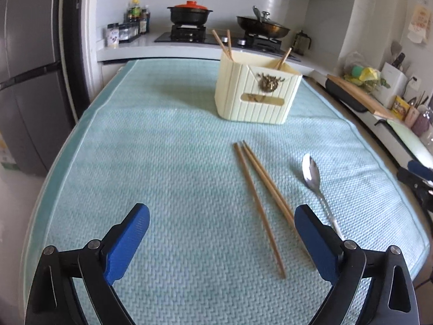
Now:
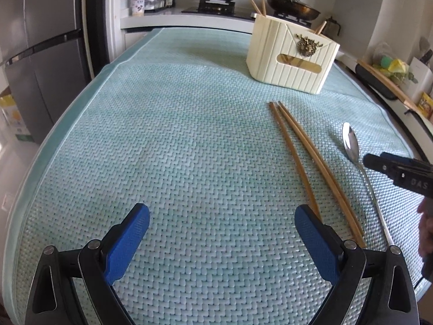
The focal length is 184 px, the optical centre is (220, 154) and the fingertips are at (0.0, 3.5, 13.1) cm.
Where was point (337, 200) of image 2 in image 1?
[293, 230]
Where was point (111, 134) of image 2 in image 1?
[100, 187]
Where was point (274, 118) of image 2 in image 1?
[238, 159]
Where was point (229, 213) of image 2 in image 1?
[200, 250]
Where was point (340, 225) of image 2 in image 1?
[297, 250]
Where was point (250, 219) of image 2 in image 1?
[217, 253]
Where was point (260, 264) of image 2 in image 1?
[226, 286]
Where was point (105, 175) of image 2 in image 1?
[101, 225]
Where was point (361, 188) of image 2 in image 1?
[320, 214]
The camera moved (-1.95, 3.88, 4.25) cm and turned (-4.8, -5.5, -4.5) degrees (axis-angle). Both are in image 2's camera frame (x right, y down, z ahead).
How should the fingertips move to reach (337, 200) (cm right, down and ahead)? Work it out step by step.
In image 1: (293, 230)
Lens distortion: too large to triangulate
Depth: about 16.9 cm
Right of the camera: about 12.8 cm
Down from the camera: about 5.1 cm
Offset = (right, down, depth) - fingertips = (12.8, 5.1, 16.9) - (0.0, 3.5, 13.1) = (12.8, 1.6, 3.8) cm
If I closed now, would that point be between the fingertips? no
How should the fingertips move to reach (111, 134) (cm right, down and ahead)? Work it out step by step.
In image 1: (100, 187)
Lens distortion: too large to triangulate
Depth: about 19.1 cm
Right of the camera: about -13.0 cm
Down from the camera: about -2.3 cm
Offset = (right, down, depth) - fingertips = (-13.0, -2.3, 19.1) - (0.0, 3.5, 13.1) = (-13.0, -5.8, 6.0) cm
If I closed now, would that point be between the fingertips? no
